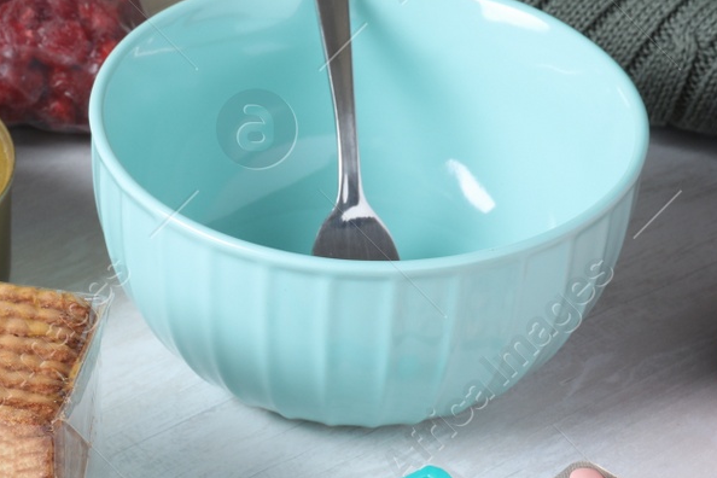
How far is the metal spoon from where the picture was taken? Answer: About 76.6 cm
